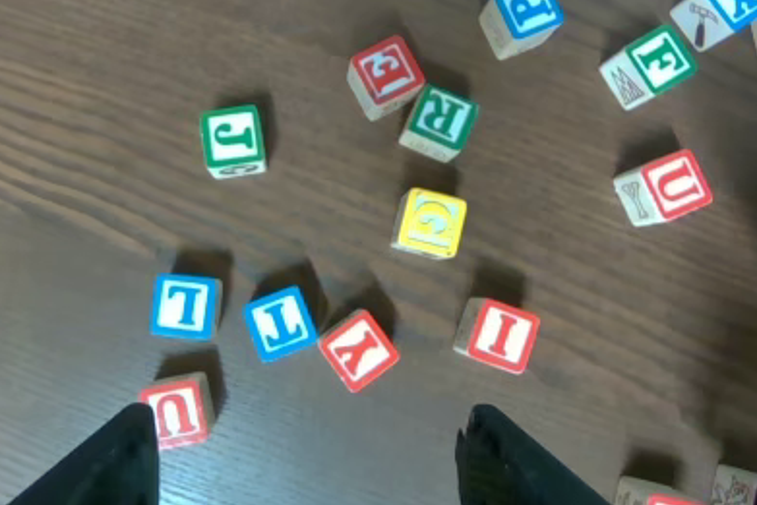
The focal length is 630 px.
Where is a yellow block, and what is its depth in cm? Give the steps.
Location: (426, 225)
Edge pixels: (400, 216), (462, 232)
Size in the image = √((462 − 400)² + (232 − 216)²) = 64 px
True size ≈ 3.2 cm
Depth = focal length × true size / size in the image = 630 × 3.2 / 64 = 31.5 cm
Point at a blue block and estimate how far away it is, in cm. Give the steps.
Location: (275, 314)
Edge pixels: (250, 336), (308, 313)
Size in the image = √((308 − 250)² + (336 − 313)²) = 62 px
True size ≈ 3.1 cm
Depth = focal length × true size / size in the image = 630 × 3.1 / 62 = 31.5 cm
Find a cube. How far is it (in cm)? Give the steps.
Location: (663, 190)
Edge pixels: (652, 163), (675, 219)
Size in the image = √((675 − 652)² + (219 − 163)²) = 61 px
True size ≈ 3.1 cm
Depth = focal length × true size / size in the image = 630 × 3.1 / 61 = 32.0 cm
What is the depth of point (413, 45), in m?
0.362
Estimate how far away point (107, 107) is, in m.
0.357
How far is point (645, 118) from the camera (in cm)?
35.8
